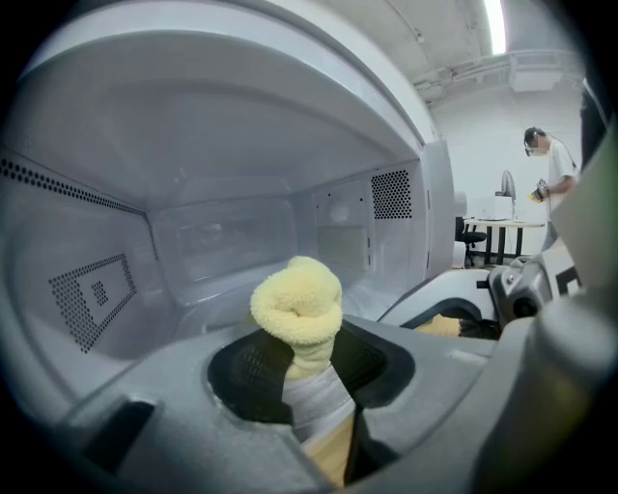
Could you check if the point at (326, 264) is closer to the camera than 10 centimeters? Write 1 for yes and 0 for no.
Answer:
0
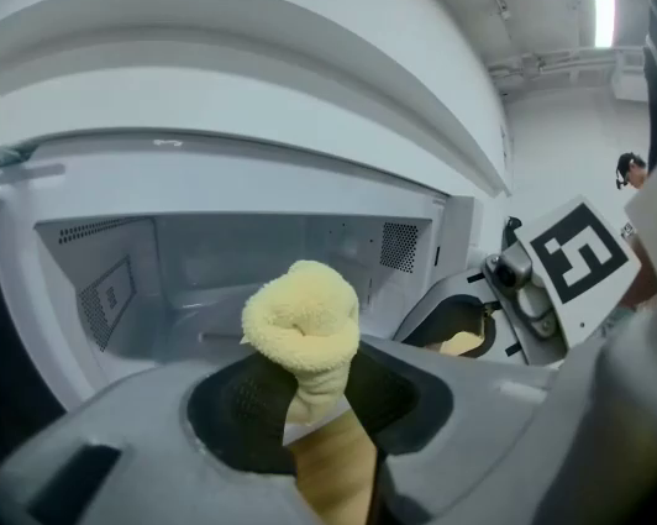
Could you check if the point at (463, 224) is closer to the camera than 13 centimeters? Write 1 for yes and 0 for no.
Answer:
0
